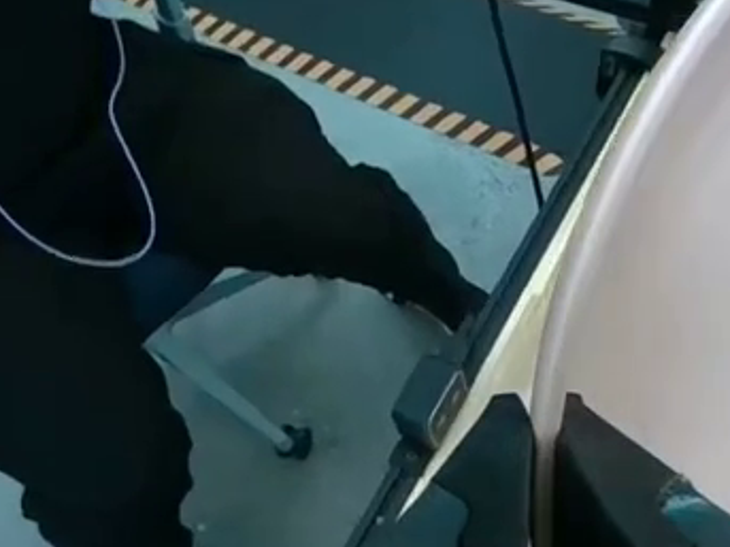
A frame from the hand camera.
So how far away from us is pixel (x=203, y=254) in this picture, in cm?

76.5cm

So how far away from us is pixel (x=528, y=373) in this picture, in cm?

46.0cm

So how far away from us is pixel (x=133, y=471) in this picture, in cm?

65.9cm

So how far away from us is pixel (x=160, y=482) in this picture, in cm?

68.0cm

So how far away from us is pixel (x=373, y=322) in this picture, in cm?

136.8cm

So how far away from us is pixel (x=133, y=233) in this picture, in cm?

72.2cm

